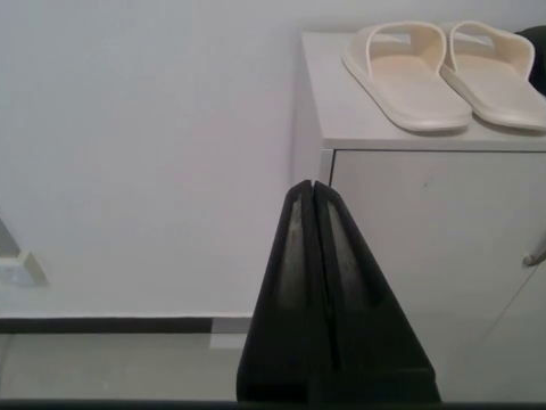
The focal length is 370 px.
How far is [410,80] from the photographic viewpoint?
0.950ft

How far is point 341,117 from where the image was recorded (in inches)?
10.31

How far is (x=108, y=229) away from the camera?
0.625 m

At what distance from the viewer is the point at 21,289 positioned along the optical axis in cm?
72.0

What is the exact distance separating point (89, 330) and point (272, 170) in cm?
56.1

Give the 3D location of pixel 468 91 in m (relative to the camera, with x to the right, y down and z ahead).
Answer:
(0.148, -0.086, 0.279)

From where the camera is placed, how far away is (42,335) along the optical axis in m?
0.803

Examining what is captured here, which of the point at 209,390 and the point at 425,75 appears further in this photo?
the point at 209,390

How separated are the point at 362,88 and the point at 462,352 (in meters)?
0.362

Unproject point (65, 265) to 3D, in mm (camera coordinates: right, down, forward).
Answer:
(-375, 110, 678)

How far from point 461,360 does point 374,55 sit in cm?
39.8

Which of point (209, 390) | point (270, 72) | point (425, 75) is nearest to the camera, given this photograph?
point (425, 75)

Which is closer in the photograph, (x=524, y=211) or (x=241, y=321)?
(x=524, y=211)

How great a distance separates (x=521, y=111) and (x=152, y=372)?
775 mm

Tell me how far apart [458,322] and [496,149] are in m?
0.233

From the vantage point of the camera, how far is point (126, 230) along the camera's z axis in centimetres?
62.6

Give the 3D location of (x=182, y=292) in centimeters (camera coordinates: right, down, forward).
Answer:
(-17.8, 17.1, 73.5)

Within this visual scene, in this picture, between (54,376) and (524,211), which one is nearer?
(524,211)

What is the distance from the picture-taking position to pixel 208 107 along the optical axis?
0.495 metres

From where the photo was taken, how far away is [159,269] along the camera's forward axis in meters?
0.690

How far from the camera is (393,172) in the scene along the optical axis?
0.263 m

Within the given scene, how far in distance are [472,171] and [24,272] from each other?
2.356ft

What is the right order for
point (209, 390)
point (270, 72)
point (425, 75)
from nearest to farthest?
point (425, 75), point (270, 72), point (209, 390)
